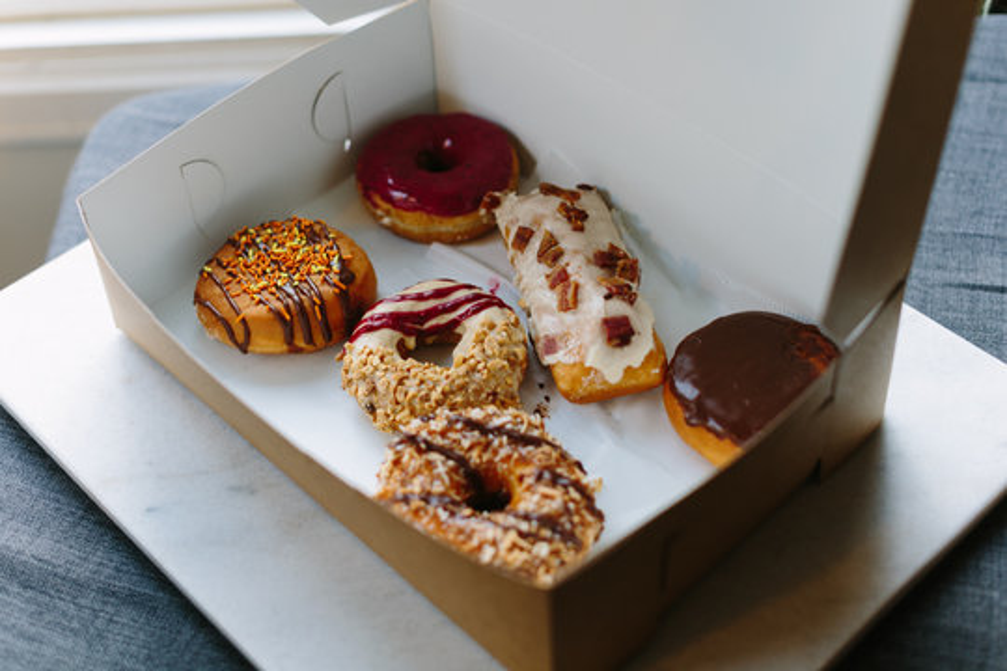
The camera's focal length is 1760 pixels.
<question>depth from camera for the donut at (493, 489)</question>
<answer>77.2 cm</answer>
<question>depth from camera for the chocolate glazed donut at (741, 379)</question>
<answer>78.6 cm</answer>
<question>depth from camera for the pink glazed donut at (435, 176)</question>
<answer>92.1 cm</answer>
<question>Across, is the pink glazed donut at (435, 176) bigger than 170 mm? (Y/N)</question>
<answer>N</answer>
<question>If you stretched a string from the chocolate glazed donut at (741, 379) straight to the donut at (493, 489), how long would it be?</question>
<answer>12.2 cm</answer>
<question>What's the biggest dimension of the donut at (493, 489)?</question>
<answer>9.6 cm</answer>
